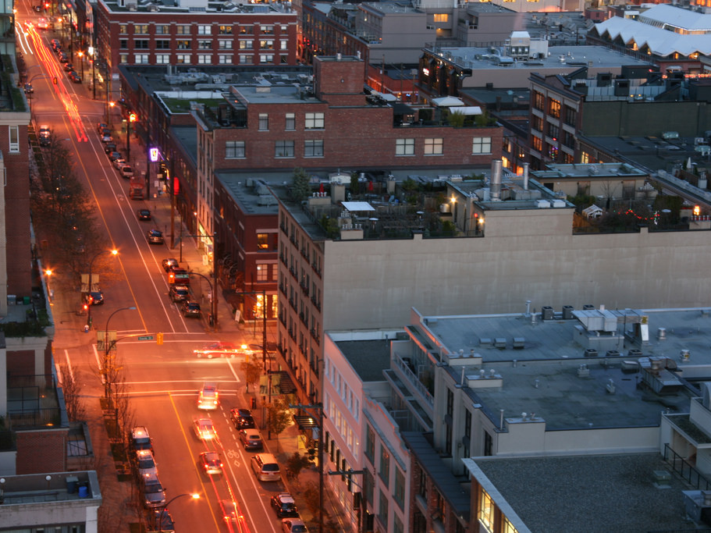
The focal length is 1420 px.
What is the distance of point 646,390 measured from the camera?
78.6 metres

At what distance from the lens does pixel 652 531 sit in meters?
64.5

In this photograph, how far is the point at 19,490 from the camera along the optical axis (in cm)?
7007

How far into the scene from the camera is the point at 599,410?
75359 mm

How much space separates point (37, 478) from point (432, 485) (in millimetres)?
20949

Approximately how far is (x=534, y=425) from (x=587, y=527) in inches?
294

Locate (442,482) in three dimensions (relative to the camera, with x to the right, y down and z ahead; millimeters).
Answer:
(4632, 11455, 75204)

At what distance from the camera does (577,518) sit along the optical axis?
215 ft

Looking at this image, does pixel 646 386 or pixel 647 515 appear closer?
pixel 647 515

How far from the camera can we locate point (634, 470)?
70.9m

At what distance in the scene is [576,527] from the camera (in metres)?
64.8

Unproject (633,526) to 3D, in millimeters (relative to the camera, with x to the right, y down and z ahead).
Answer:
(12727, 11904, 65046)

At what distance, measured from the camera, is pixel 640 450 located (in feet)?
239

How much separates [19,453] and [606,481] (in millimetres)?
32357

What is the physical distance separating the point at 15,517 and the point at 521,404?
88.1 feet

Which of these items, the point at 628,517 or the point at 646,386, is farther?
the point at 646,386

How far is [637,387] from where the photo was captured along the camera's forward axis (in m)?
79.1

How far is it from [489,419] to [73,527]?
21.4 m

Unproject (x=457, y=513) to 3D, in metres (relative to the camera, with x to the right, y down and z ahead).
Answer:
(5.17, 12.46, 71.71)

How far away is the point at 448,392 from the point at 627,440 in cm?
1078
